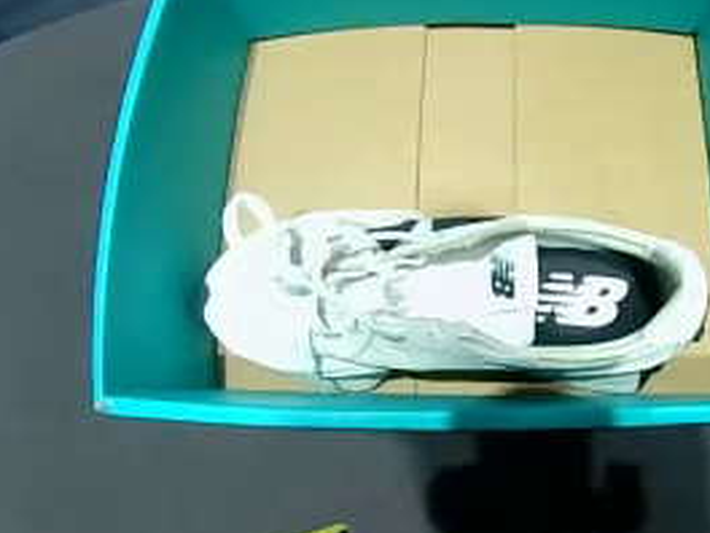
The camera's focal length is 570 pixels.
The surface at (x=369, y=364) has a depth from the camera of 29.6 cm.
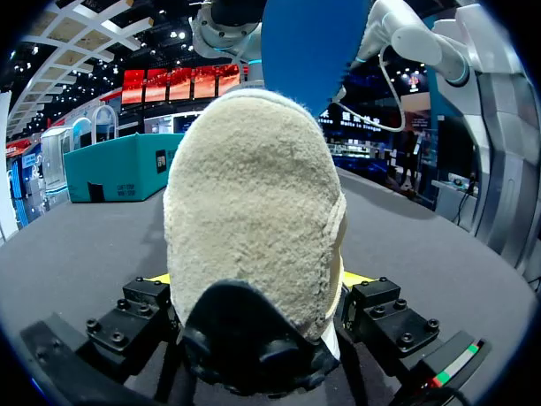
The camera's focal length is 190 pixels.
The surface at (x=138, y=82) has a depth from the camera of 361.3 cm.
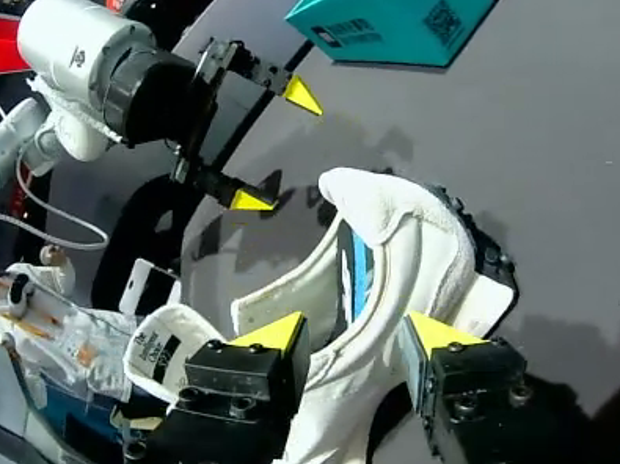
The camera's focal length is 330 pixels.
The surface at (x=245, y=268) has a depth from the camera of 50.2 cm.
